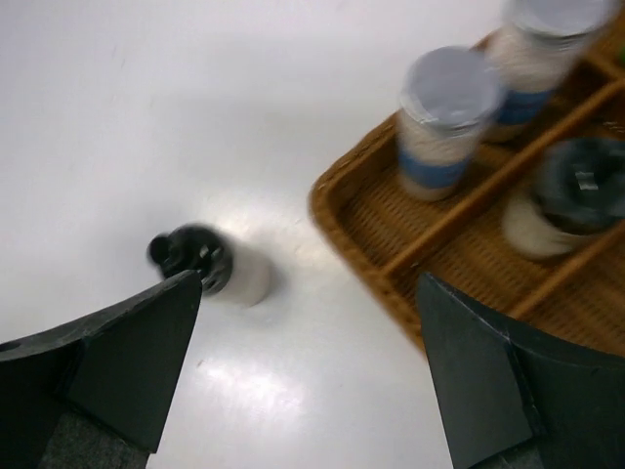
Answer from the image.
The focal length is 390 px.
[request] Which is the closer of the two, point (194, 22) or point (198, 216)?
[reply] Point (198, 216).
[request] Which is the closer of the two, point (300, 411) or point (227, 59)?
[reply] Point (300, 411).
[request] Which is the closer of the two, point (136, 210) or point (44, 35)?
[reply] Point (136, 210).
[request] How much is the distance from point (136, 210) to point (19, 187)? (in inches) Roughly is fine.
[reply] ~7 in.
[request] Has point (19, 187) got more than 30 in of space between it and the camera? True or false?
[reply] False.
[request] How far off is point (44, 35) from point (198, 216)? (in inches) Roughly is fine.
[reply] ~16 in.
